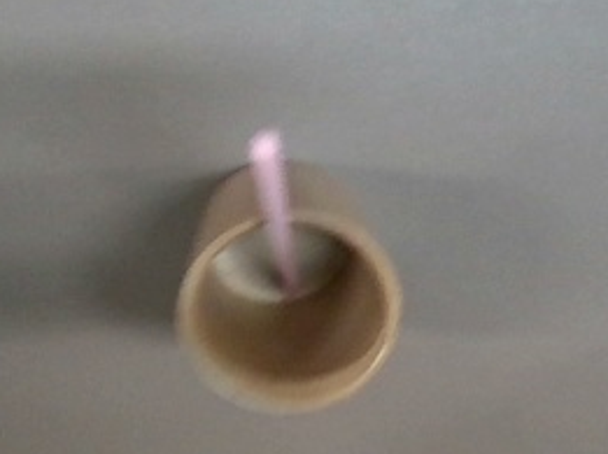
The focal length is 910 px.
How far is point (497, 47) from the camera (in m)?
0.444
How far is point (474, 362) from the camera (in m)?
0.483
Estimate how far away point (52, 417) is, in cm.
47.2
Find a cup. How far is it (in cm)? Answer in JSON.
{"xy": [278, 350], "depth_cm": 40.3}
